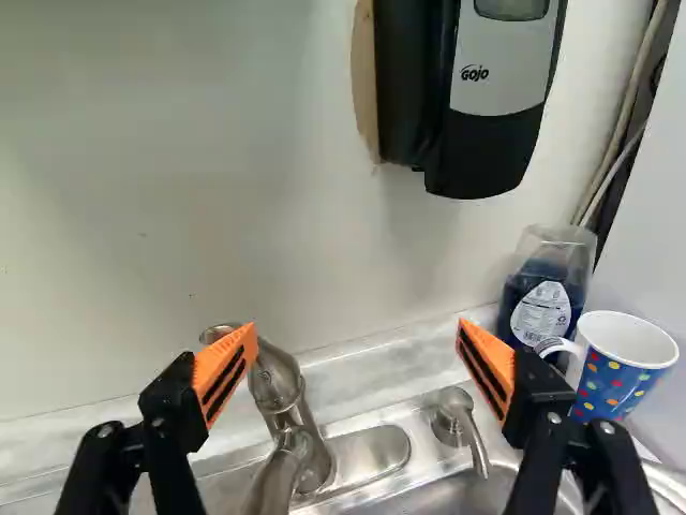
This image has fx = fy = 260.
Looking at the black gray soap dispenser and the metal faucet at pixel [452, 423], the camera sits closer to the black gray soap dispenser.
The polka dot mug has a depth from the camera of 251 mm.
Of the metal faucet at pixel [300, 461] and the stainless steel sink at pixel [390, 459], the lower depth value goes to the metal faucet.
